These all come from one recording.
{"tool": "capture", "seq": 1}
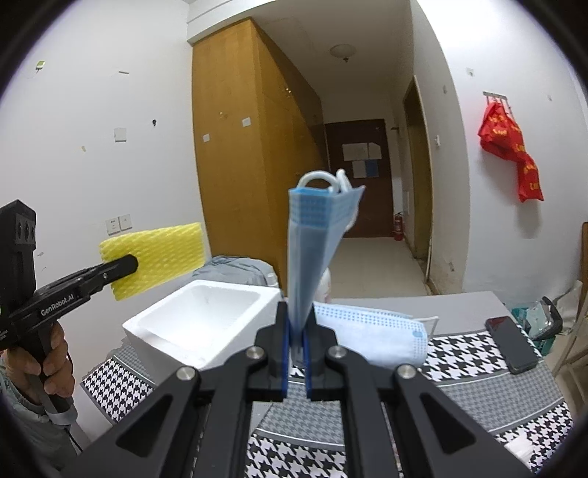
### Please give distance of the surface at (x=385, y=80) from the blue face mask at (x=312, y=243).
3.77 meters

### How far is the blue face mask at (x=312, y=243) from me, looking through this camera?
0.07 meters

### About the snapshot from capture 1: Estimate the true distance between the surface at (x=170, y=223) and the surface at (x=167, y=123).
0.73 meters

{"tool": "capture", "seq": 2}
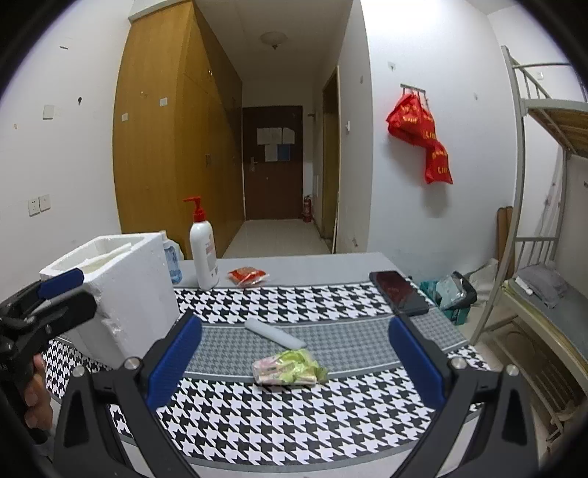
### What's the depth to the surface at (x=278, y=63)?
2.41 meters

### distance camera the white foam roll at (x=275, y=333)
0.33 meters

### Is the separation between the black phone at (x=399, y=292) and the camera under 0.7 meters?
yes

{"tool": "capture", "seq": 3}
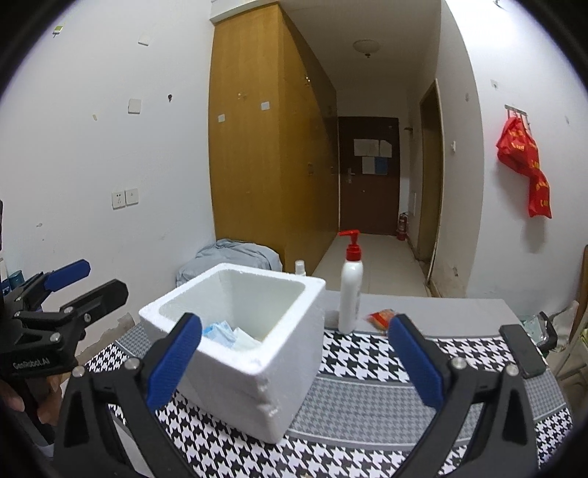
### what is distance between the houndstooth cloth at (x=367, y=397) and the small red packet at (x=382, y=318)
0.18 meters

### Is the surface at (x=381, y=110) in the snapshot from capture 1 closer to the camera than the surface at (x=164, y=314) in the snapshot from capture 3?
no

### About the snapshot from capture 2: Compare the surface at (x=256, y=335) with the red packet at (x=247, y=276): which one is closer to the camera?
the surface at (x=256, y=335)

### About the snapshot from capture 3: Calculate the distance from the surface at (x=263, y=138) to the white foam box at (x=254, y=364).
1.46 meters

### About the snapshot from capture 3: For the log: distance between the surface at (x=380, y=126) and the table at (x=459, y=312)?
3.65 meters

